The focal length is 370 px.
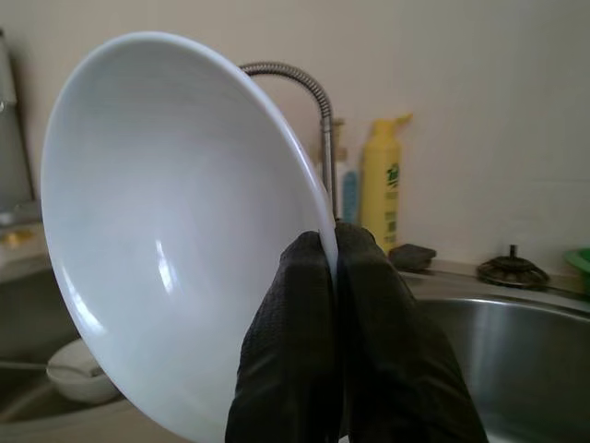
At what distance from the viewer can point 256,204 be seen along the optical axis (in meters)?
0.14

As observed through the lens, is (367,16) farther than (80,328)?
Yes

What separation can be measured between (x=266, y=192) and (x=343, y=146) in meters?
0.43

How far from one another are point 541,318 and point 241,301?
34.9 cm

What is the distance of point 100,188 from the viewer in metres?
0.16

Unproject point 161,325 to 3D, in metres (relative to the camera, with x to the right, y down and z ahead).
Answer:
(-0.061, 0.049, 0.170)

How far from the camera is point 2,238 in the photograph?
657 mm

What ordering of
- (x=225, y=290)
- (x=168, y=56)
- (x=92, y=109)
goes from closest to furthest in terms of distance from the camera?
(x=168, y=56) < (x=92, y=109) < (x=225, y=290)

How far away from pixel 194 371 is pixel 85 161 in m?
0.10

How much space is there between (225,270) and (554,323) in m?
0.36

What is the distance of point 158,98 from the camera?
5.25 inches

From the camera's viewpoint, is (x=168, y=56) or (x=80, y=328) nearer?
(x=168, y=56)

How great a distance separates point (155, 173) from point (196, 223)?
28mm

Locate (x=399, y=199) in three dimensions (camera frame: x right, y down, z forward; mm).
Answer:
(148, -25, 528)

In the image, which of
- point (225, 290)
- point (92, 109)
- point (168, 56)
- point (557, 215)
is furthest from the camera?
point (557, 215)

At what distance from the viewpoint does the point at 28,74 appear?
896 millimetres

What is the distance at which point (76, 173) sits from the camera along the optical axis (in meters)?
0.15

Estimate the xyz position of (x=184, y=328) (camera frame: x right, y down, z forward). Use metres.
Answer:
(-0.050, 0.050, 0.168)

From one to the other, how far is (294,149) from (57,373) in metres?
0.55

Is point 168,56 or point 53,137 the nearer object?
point 168,56

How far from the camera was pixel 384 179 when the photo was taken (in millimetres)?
492

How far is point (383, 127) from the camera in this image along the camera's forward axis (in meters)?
0.49

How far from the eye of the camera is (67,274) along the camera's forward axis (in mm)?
164
